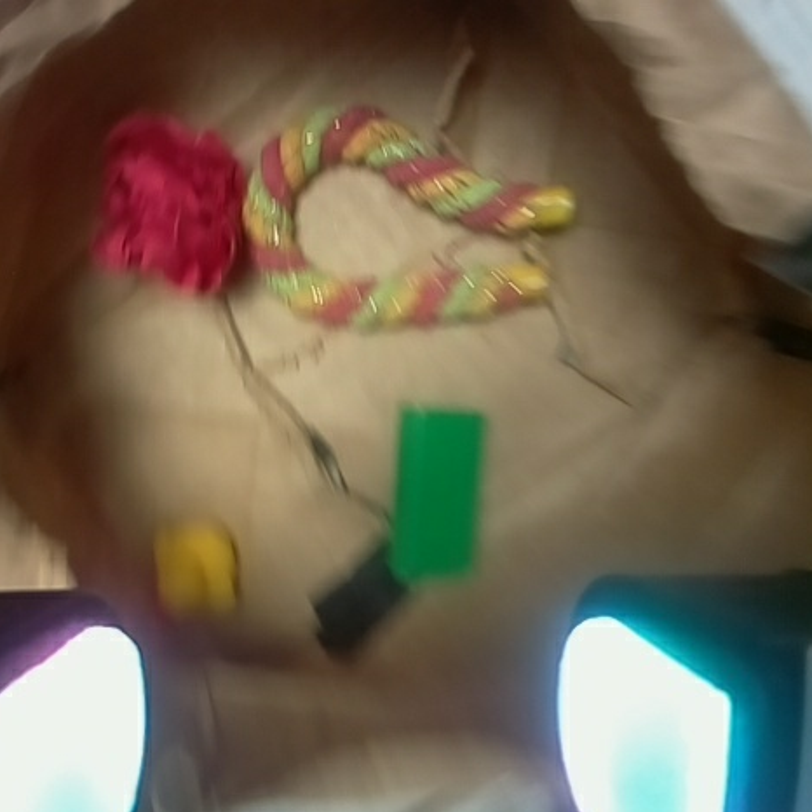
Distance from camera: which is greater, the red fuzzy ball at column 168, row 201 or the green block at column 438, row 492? the green block
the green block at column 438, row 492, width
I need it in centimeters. 3.1 cm
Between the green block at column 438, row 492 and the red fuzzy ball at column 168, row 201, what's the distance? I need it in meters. 0.133 m
